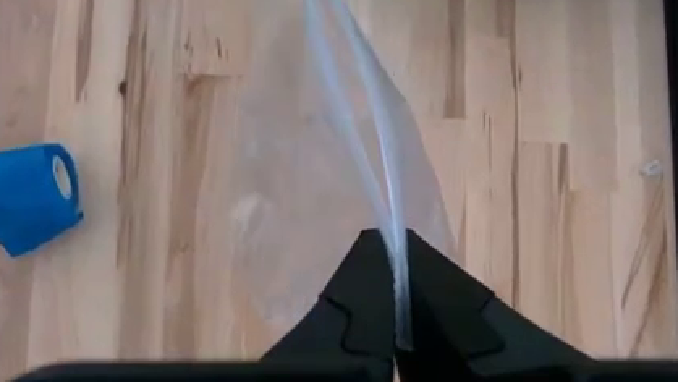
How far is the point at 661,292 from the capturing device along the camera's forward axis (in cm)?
43.0

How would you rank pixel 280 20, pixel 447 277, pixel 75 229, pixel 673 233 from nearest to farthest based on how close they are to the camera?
pixel 447 277
pixel 75 229
pixel 280 20
pixel 673 233

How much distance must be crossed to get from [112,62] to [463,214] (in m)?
0.285

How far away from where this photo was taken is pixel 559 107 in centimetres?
42.9

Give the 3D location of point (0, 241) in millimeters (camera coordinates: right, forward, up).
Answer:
(-210, 325, -31)

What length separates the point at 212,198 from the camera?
1.243 feet

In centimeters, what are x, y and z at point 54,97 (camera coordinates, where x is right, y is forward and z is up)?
(-20.1, 36.7, 6.6)

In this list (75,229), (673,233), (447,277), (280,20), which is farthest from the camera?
(673,233)

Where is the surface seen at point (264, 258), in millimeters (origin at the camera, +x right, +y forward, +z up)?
(-54, 382, -48)

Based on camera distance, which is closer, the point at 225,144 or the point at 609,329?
the point at 225,144

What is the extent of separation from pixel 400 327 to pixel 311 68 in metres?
0.336

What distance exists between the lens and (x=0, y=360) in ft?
1.144

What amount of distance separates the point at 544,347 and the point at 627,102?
0.446 m

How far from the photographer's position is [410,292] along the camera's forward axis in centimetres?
8.2

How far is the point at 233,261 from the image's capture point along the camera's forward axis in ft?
1.240

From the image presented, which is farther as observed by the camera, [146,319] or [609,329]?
[609,329]

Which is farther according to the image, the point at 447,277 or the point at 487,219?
the point at 487,219

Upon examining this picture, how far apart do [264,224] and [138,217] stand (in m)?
0.088

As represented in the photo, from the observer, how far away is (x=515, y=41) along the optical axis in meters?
0.427

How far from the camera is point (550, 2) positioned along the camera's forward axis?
17.13 inches

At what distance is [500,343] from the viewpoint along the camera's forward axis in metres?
0.063

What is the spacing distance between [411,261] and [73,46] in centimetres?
36.7

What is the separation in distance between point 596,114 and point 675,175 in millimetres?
86
